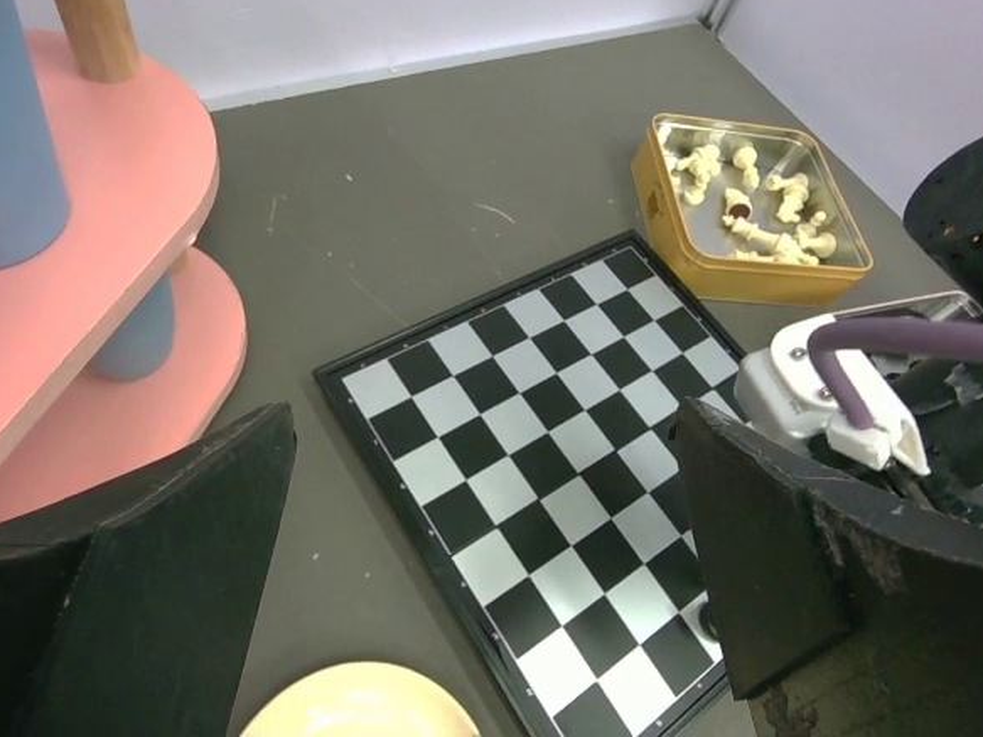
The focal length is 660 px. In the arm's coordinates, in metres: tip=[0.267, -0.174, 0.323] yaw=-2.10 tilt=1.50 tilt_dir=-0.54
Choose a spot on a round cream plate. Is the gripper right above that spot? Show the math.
Round cream plate: pixel (365, 699)
Going straight down, the gripper lands at: (389, 657)
Offset right in the image ≈ -0.013 m
Offset up in the image ≈ -0.024 m
Image right, in the arm's axes = (cos(yaw), sin(yaw)) = (cos(-2.10), sin(-2.10)) = (-0.505, -0.863)
Image up, in the arm's axes = (-sin(yaw), cos(yaw)) = (0.863, -0.505)
Move = offset right × image right + offset up × image up = -0.013 × (-0.505, -0.863) + (-0.024) × (0.863, -0.505) = (-0.014, 0.023) m
New position = tip + move = (0.267, -0.174) + (-0.014, 0.023) = (0.253, -0.151) m
Length of the move = √((-0.014)² + 0.023²) = 0.027 m
Lined up (within 0.02 m)? 0.027 ≥ 0.02, so no
